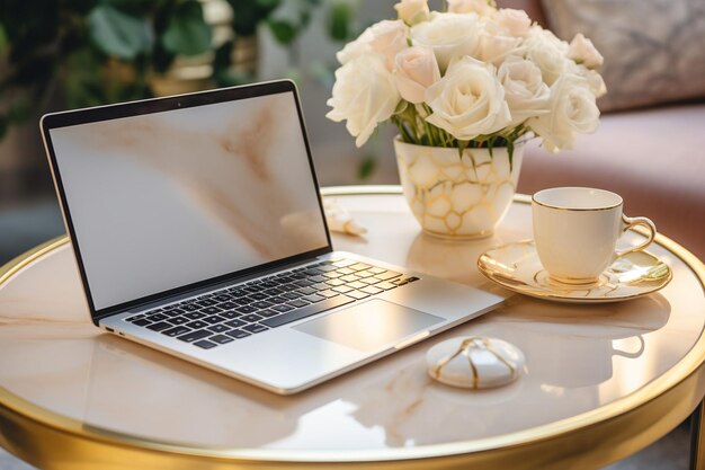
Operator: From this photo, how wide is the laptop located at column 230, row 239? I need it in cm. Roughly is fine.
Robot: around 25 centimeters
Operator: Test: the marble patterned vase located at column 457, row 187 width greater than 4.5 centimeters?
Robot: yes
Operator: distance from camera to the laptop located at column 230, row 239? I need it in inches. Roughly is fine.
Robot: around 51 inches
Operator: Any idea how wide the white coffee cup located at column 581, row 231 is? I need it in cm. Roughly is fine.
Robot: around 11 centimeters
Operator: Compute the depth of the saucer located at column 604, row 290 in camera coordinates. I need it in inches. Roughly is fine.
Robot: around 49 inches
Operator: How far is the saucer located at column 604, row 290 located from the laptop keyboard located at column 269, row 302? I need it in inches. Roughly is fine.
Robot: around 12 inches
